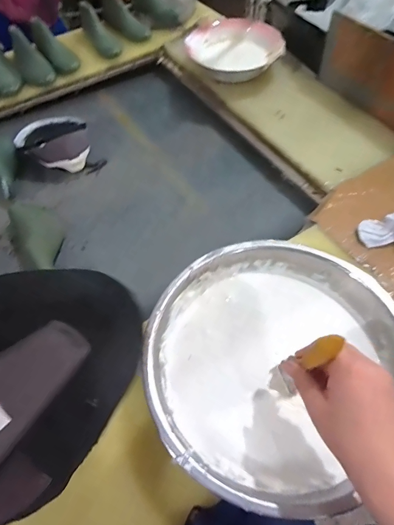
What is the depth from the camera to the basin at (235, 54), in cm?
95.9
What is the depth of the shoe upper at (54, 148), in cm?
84.8
